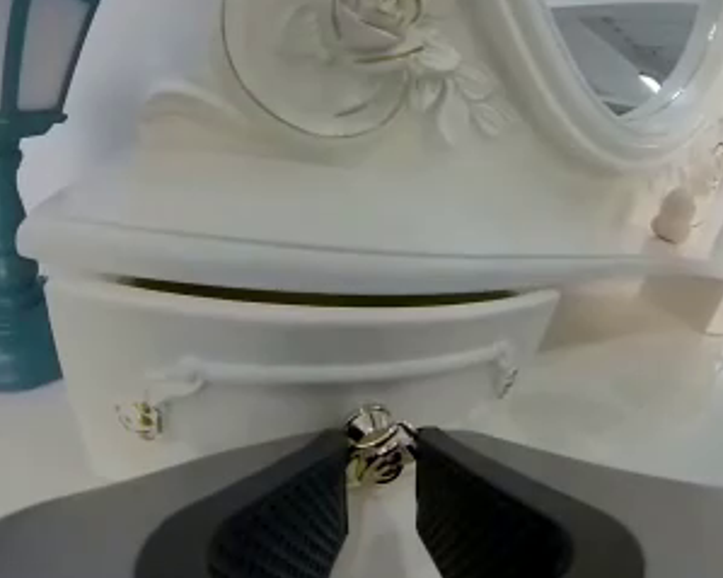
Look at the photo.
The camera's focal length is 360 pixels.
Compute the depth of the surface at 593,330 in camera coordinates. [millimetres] 306
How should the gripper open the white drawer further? Grip the knob at the front centre firmly and pull it slowly straight out.
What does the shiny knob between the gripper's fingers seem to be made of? Shiny metal
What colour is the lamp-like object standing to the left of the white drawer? Teal
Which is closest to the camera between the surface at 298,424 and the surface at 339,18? surface at 298,424
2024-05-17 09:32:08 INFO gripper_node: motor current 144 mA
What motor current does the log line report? 144 mA
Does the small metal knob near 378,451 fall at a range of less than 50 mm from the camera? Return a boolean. False
